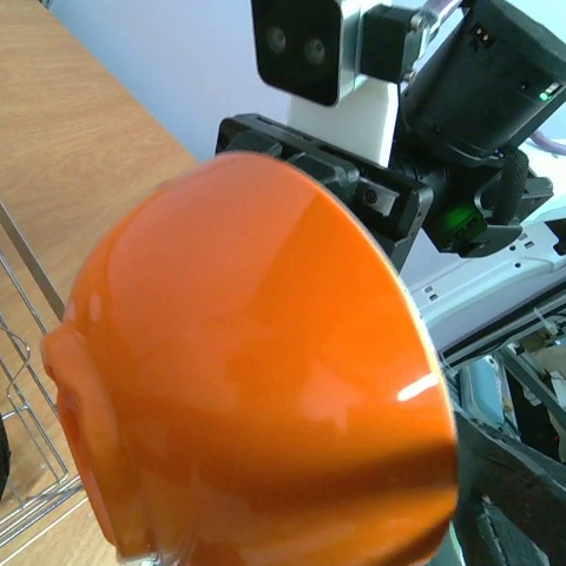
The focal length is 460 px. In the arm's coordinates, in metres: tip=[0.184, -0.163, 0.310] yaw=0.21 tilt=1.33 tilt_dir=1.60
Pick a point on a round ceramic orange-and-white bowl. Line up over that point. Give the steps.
Round ceramic orange-and-white bowl: at (258, 377)
Where the gripper would land: below the image
Error right in the image: about -0.009 m
Error up in the image: about 0.000 m
Image right, in the arm's axes = (cos(yaw), sin(yaw)) = (cos(0.21), sin(0.21)) = (0.978, 0.208)
Image up, in the arm's axes = (-sin(yaw), cos(yaw)) = (-0.208, 0.978)
Move = error right * image right + error up * image up = -0.009 * (0.978, 0.208) + 0.000 * (-0.208, 0.978) = (-0.009, -0.002) m
Goal = tip + move = (0.184, -0.163) + (-0.009, -0.002) = (0.175, -0.165) m
Length of the move = sqrt((-0.009)^2 + (-0.002)^2) = 0.009 m
Lined up to begin with (within 0.02 m)? 0.009 < 0.02, so yes
